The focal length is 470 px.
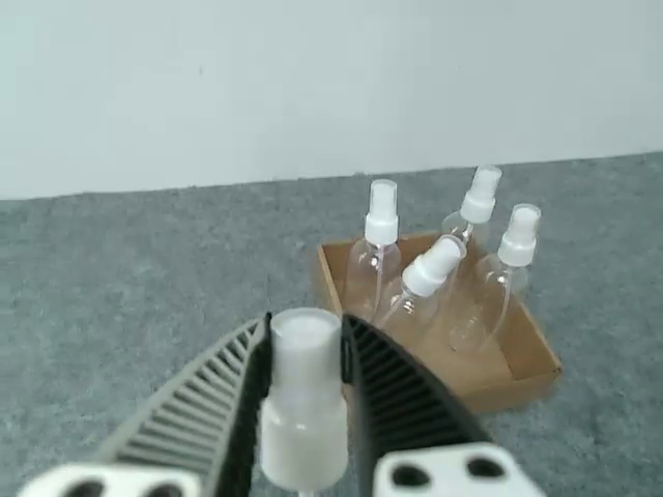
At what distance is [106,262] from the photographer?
39.9 centimetres

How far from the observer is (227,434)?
0.083m

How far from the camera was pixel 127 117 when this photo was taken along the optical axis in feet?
1.439

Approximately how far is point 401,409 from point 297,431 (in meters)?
0.054

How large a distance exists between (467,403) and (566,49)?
1.303ft

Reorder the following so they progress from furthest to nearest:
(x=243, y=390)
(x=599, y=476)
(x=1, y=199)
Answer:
(x=1, y=199), (x=599, y=476), (x=243, y=390)

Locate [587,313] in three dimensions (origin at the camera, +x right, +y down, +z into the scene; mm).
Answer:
(221, 51, 404)

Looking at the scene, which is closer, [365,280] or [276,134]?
[365,280]

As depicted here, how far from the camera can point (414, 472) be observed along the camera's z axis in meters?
0.073

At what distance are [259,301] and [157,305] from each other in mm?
80

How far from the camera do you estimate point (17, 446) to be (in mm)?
299

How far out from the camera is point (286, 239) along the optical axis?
0.437 meters

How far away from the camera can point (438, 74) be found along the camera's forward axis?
1.591 feet

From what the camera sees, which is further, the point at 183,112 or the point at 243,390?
the point at 183,112

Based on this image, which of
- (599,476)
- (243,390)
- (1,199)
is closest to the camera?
(243,390)

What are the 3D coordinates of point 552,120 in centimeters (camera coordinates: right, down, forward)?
(26.3, -15.8, 55.6)

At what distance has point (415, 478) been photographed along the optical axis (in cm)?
7.3

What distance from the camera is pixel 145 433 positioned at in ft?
0.274

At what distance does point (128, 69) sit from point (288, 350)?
382 millimetres

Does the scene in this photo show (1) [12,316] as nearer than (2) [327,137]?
Yes

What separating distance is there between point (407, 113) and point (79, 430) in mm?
414

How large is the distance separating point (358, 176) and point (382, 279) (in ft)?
0.678

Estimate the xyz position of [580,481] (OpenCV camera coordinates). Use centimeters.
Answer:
(16.7, 15.3, 31.3)
